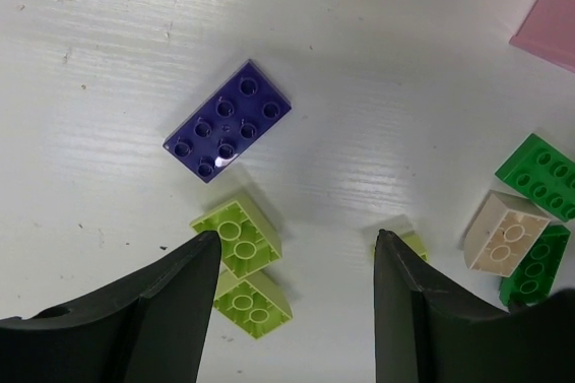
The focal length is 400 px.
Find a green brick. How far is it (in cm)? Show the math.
Location: (536, 171)
Opposite edges: (534, 201), (567, 157)
Apparent size = √((567 - 534)² + (201 - 157)²) = 55 px
Real size ≈ 3.1 cm
Depth = focal length · real size / apparent size = 400 · 3.1 / 55 = 22.5 cm
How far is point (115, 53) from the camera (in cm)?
19.0
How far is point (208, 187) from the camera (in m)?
0.231
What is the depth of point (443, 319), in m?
0.069
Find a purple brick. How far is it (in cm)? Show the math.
Location: (248, 105)
Opposite edges: (183, 163), (271, 83)
Apparent size = √((271 - 183)² + (163 - 83)²) = 119 px
Real size ≈ 6.3 cm
Depth = focal length · real size / apparent size = 400 · 6.3 / 119 = 21.2 cm
